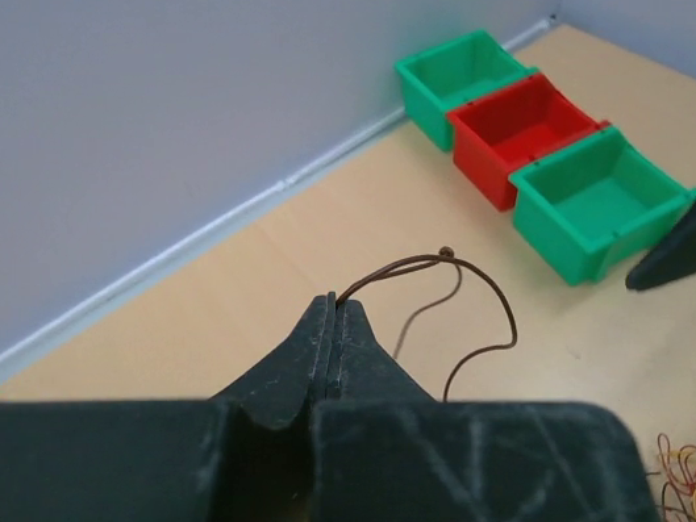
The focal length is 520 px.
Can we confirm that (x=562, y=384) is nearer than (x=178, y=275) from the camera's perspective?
Yes

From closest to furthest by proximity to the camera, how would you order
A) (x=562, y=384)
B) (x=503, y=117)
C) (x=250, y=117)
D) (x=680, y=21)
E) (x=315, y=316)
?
(x=315, y=316) < (x=562, y=384) < (x=250, y=117) < (x=503, y=117) < (x=680, y=21)

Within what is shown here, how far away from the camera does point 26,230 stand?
50.4cm

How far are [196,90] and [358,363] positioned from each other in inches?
19.65

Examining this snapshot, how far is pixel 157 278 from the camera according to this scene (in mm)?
609

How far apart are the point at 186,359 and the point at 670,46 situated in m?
0.779

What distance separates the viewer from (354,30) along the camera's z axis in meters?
0.607

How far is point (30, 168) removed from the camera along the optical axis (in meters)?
0.471

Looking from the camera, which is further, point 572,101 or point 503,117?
point 572,101

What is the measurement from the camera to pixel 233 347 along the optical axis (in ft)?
1.753

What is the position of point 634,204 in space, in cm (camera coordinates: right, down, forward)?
(32.9, -6.5, 57.9)

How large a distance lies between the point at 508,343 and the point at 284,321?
22.8 cm

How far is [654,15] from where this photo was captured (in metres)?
0.716

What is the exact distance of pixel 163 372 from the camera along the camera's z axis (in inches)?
20.77

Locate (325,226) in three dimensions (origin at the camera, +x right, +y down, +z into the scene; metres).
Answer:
(-0.026, -0.041, 0.616)

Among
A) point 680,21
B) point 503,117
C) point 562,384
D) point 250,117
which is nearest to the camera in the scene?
point 562,384

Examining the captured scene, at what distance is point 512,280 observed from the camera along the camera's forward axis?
21.30 inches

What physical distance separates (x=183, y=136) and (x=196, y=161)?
0.037 m

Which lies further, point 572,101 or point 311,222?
point 572,101

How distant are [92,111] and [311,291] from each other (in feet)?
0.903

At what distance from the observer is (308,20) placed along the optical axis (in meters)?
0.558

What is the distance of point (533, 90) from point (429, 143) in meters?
0.144

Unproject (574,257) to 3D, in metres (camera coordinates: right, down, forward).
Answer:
(0.220, -0.004, 0.495)
